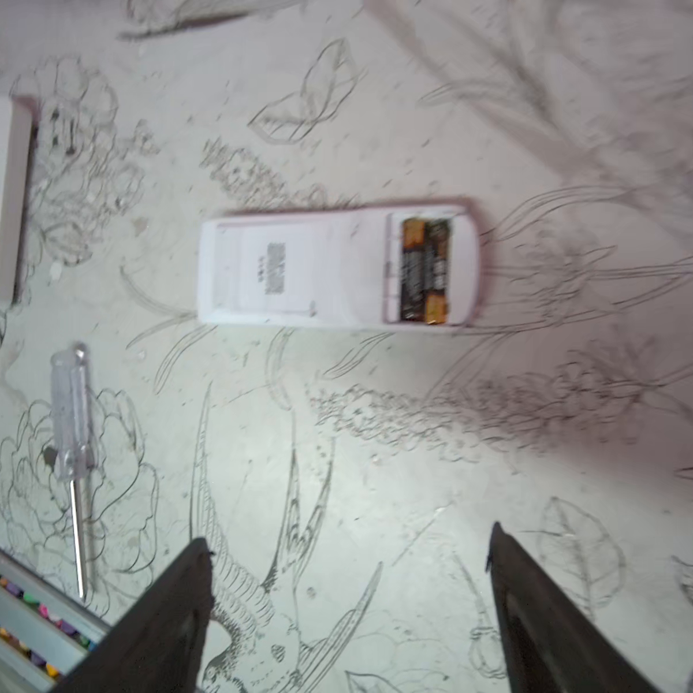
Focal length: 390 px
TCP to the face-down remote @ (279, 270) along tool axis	13 cm.
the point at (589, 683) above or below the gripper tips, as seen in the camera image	Below.
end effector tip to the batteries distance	12 cm.
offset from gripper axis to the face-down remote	Left 3 cm, up 3 cm.
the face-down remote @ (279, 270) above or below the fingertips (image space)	Above.
